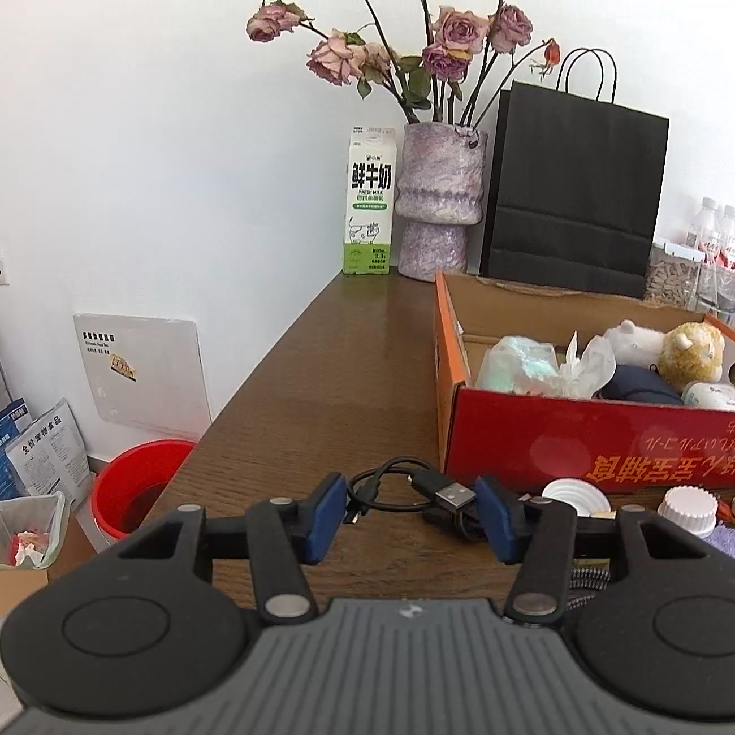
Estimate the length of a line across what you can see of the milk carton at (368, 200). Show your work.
Physical span: about 6.8 cm
Opposite edges: (347, 199), (393, 202)
Span in the image = sqrt((393 - 347)^2 + (202 - 199)^2) = 46 px
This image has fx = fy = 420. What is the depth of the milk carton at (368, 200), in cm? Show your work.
Distance from the camera = focal length * physical span / span in the image = 420 * 6.8 / 46 = 62.1 cm
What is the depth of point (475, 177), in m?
0.559
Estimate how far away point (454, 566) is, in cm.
19.7
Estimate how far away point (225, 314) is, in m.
0.812
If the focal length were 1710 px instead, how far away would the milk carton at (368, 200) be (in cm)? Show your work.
Distance from the camera = focal length * physical span / span in the image = 1710 * 6.8 / 46 = 252.8 cm
